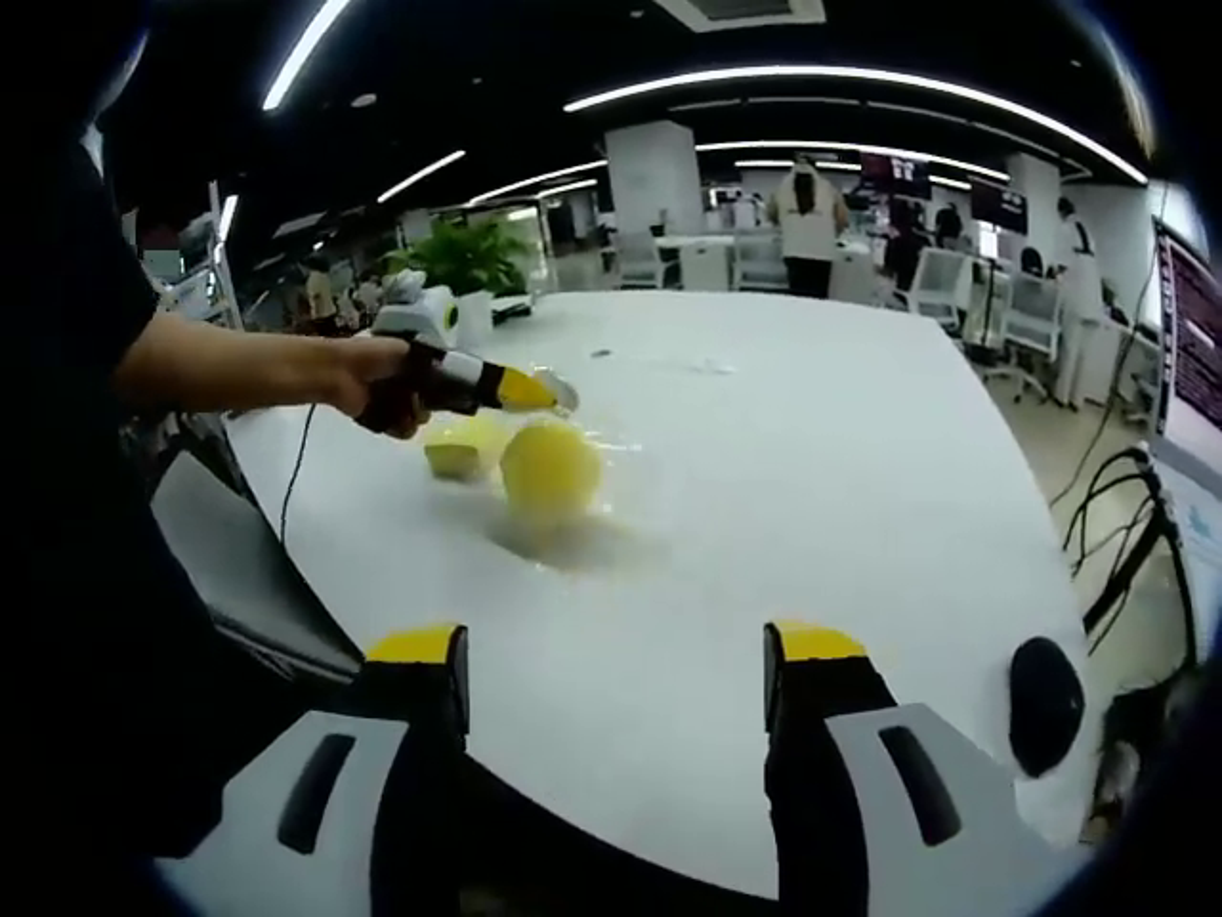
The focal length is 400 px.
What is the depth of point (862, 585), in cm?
24.1
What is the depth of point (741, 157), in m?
4.952
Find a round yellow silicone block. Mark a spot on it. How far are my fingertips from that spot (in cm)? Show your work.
Where the fingertips would meet: pixel (648, 617), depth ≈ 12.8 cm
Round yellow silicone block: pixel (548, 463), depth ≈ 31.6 cm
Ahead = object depth − fingertip depth = 31.6 − 12.8 = 18.8 cm
Right of the fingertips ≈ -6.3 cm
Down from the fingertips ≈ -4.7 cm
Total distance = √(ahead² + right² + down²) = √(18.8² + (-6.3)² + (-4.7)²) = 20.4 cm
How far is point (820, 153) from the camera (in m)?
4.520
